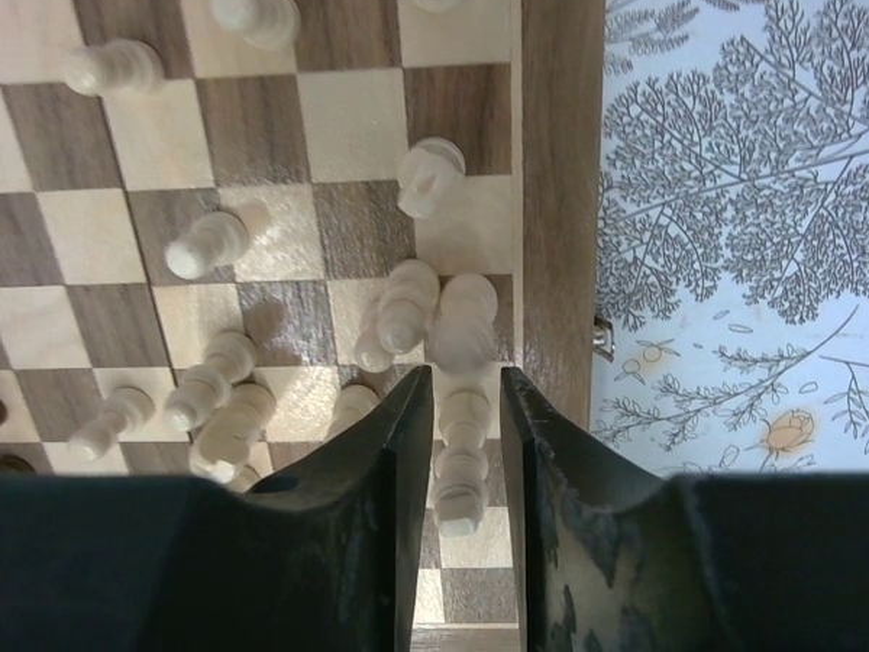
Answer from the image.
- The board located at (558,174): how far in front of the fingers, along the direction the hand points? Give it in cm. Just the number.
= 5.6
- Is the board located at (558,174) rightward of where the gripper currently is?
= Yes
